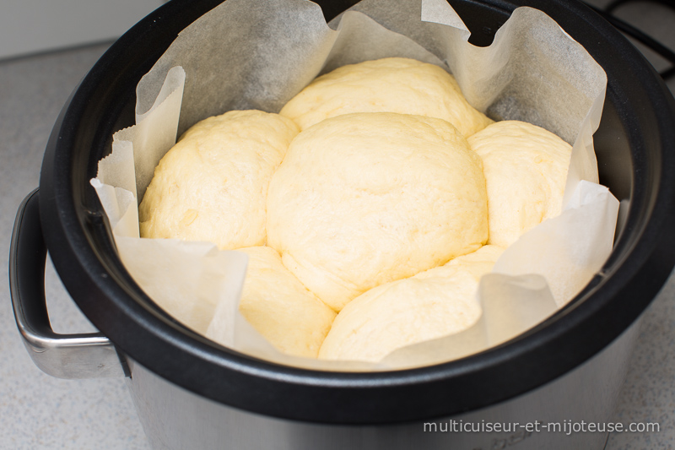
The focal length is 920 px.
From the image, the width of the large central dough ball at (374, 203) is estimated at 0.107 metres.
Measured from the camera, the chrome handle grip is 0.394 metres away.
